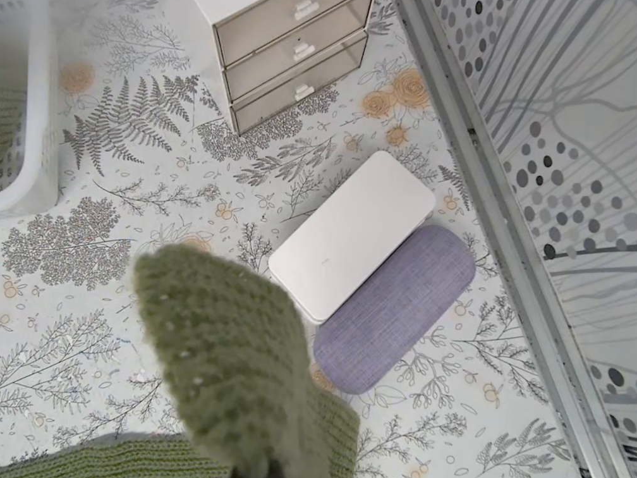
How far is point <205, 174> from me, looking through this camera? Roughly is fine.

Around 42 centimeters.

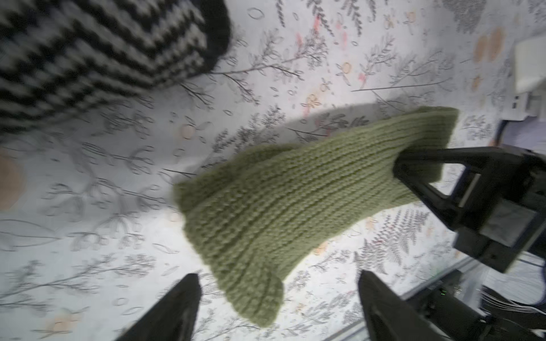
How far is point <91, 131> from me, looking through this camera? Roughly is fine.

Around 10 centimeters.

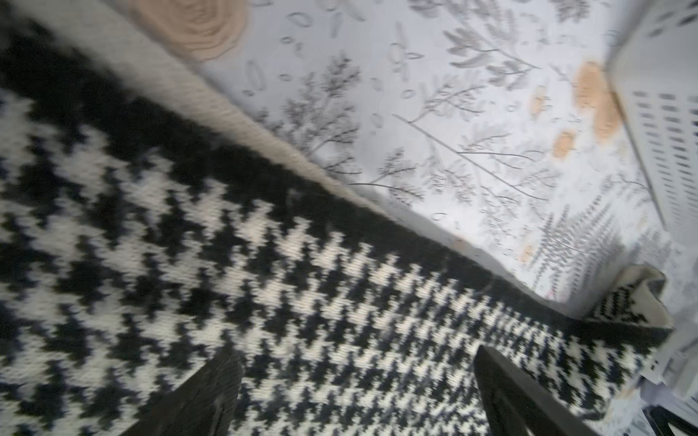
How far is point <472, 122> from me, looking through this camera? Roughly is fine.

Around 14 centimeters.

